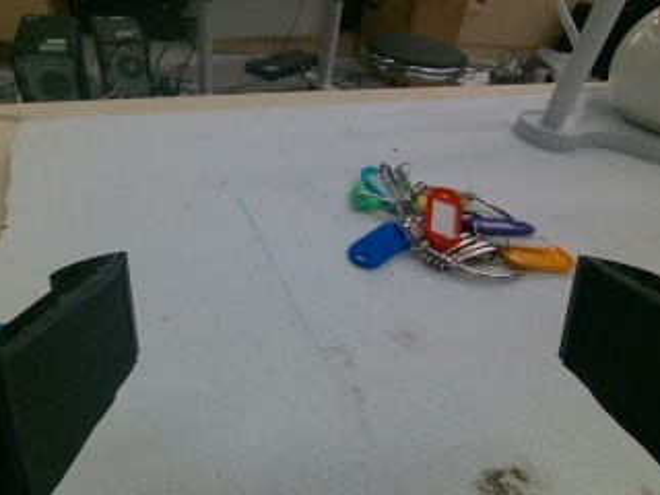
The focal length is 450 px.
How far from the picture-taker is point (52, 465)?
0.060 metres

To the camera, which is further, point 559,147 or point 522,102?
point 522,102

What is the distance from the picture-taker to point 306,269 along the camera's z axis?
9.60 inches

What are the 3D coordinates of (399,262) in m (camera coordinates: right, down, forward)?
(0.039, 0.009, 0.260)

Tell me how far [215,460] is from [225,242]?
0.404 feet

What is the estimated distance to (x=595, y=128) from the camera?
0.438 meters

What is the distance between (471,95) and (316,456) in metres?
0.491

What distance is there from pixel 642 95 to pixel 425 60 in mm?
906

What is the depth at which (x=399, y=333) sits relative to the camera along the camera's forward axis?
0.721 ft

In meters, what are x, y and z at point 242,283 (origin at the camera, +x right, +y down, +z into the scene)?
(-0.045, 0.019, 0.229)

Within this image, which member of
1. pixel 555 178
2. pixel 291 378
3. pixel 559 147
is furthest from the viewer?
pixel 559 147

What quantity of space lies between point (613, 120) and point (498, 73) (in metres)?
2.167

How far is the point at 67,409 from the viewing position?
6.3 centimetres

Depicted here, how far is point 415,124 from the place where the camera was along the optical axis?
1.370 ft

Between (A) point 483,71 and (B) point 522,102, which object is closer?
(B) point 522,102

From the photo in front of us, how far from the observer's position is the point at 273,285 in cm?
23.0

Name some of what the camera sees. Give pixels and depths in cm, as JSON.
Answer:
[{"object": "white mat", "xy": [227, 310], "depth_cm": 21.4}]

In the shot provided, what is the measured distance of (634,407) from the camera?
79 millimetres
